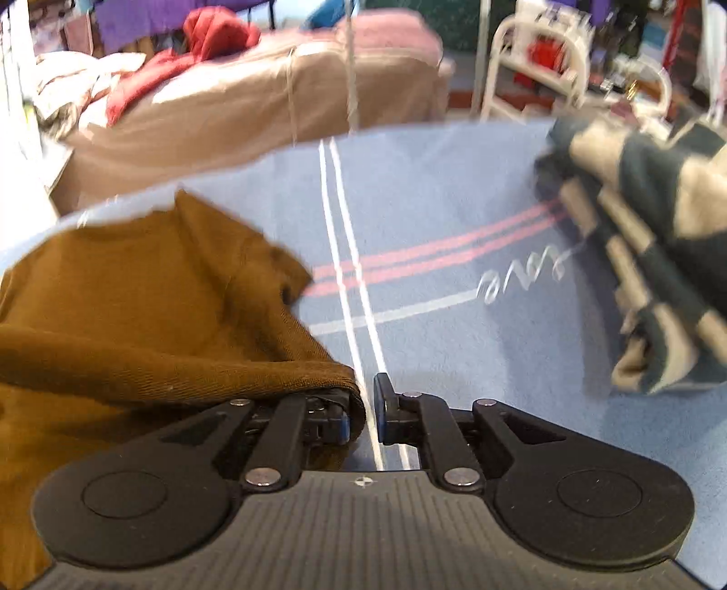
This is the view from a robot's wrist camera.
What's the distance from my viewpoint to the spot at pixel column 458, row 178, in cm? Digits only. 26.0
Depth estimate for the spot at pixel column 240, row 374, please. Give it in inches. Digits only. 3.9
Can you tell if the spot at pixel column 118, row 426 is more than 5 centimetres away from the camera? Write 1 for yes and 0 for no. 1
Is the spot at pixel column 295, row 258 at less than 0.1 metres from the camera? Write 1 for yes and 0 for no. 0
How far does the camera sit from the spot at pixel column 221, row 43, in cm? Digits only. 68.9
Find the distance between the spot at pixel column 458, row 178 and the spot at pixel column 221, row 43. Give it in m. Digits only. 0.878
